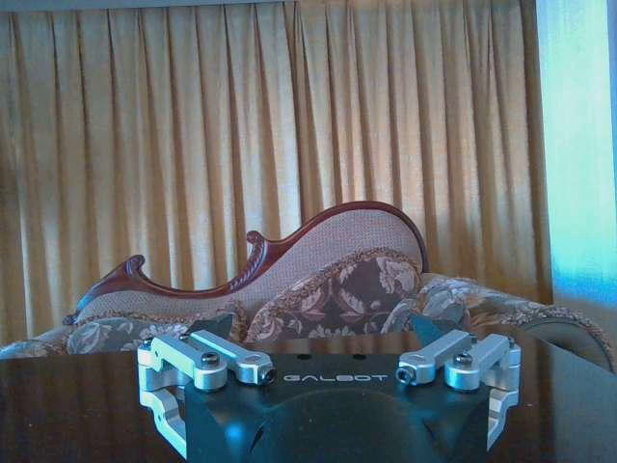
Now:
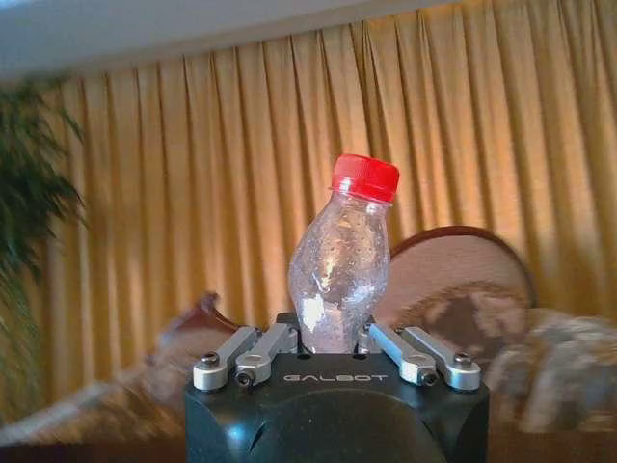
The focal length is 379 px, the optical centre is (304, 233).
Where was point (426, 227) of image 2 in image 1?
[343, 200]
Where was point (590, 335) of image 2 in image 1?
[460, 289]
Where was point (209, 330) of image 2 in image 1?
[135, 291]
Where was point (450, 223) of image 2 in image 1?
[364, 198]
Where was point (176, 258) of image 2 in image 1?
[97, 222]
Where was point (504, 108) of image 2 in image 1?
[416, 100]
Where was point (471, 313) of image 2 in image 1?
[375, 274]
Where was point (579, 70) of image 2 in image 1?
[476, 75]
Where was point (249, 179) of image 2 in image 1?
[177, 146]
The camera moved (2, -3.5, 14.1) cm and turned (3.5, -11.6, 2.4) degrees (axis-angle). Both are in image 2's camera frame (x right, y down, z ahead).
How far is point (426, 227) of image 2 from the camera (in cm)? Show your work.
In image 1: (343, 200)
Lens distortion: small
With the camera's turn undone = (343, 200) rotated by (-3.5, 11.6, -2.4) degrees = (422, 219)
Disparity in y = 219 − 227 = -8 px, too small to triangulate
Estimated depth ≈ 212.8 cm
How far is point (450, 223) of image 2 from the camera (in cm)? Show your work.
In image 1: (364, 198)
Lens distortion: small
With the camera's turn undone = (364, 198) rotated by (-3.5, 11.6, -2.4) degrees = (445, 216)
Disparity in y = 216 − 223 = -7 px, too small to triangulate
Estimated depth ≈ 211.4 cm
